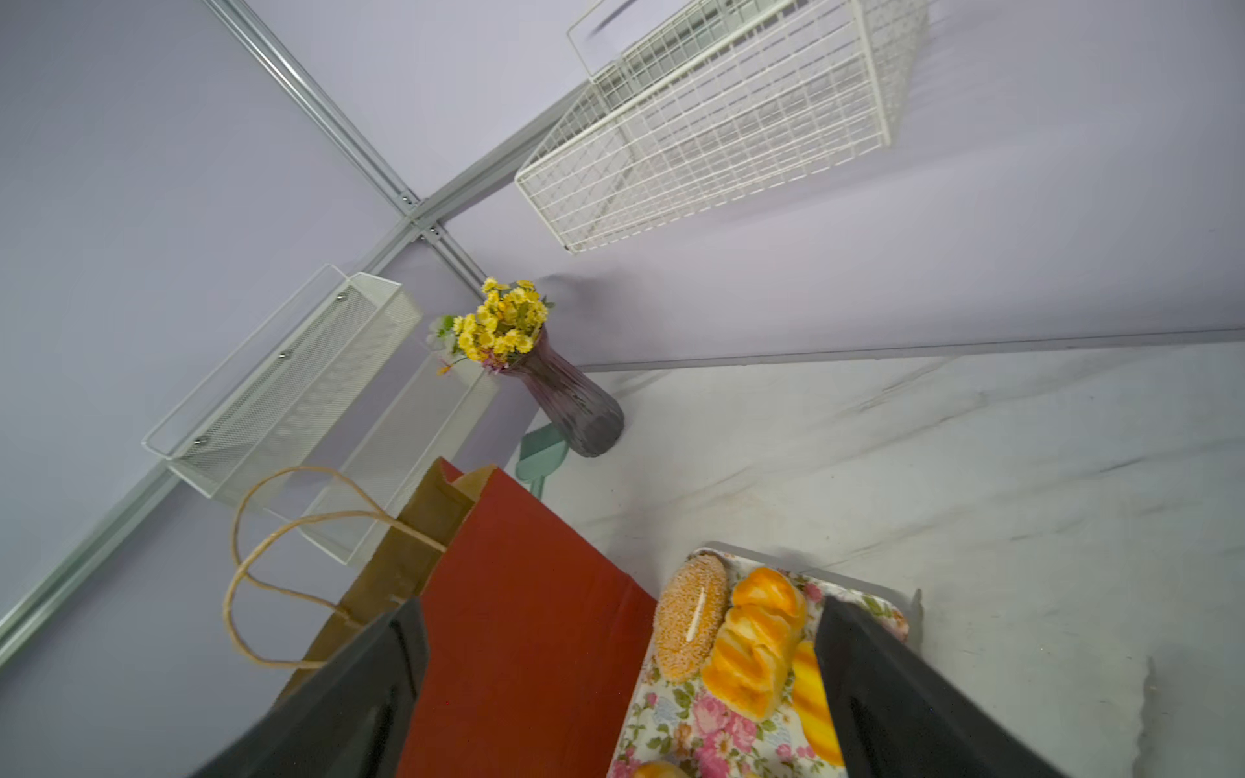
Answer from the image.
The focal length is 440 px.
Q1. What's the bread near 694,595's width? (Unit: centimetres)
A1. Looks like 5.9 centimetres.

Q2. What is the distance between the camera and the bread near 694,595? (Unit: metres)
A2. Maybe 0.423 metres.

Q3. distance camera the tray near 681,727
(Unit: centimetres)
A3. 40.3 centimetres from the camera.

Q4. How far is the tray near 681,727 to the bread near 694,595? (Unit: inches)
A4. Roughly 4.3 inches in a straight line.

